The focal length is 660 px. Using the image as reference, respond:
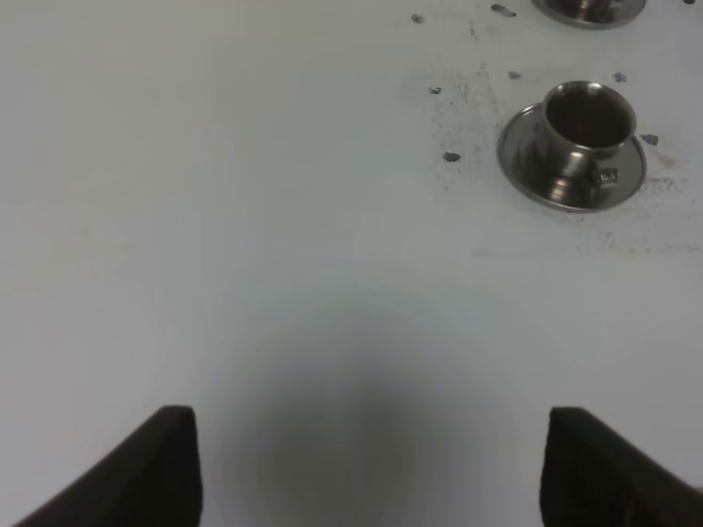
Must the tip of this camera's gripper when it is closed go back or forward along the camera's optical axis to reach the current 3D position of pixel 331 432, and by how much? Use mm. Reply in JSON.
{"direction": "forward", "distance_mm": 218}

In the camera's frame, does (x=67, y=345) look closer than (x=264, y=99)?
Yes

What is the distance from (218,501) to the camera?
1.055 ft

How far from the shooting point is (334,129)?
0.45 m

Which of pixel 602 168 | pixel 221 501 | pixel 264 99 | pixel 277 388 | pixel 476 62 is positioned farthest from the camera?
pixel 476 62

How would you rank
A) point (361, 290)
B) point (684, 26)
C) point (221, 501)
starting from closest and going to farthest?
point (221, 501) < point (361, 290) < point (684, 26)

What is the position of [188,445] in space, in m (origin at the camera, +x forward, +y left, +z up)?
(0.113, 0.028, -0.030)

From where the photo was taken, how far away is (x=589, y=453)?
0.10 meters

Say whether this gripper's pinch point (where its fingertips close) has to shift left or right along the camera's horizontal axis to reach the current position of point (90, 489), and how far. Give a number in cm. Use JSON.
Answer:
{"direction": "left", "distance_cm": 3.9}

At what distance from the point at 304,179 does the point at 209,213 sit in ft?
0.21

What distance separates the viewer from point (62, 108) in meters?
0.44

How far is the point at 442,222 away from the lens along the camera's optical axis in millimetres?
413

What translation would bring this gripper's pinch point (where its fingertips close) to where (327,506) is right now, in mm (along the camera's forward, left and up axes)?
(199, 18, -85)

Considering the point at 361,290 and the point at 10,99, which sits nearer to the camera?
the point at 361,290

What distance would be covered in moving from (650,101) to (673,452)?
0.25m

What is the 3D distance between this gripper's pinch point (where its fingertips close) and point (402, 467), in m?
0.22

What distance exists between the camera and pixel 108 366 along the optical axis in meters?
0.35

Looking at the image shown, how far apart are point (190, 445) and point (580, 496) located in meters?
0.07

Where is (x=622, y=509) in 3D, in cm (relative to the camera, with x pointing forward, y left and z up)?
(9.3, -3.7, -3.3)

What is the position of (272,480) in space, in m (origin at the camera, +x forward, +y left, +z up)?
(0.328, 0.041, -0.104)

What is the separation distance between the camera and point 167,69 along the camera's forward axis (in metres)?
0.46

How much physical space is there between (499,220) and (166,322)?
0.21 m

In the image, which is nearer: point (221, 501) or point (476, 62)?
point (221, 501)

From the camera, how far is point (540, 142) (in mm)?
420

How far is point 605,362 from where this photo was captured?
371 mm

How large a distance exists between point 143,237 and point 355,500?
193 millimetres

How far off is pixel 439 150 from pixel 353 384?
0.17m
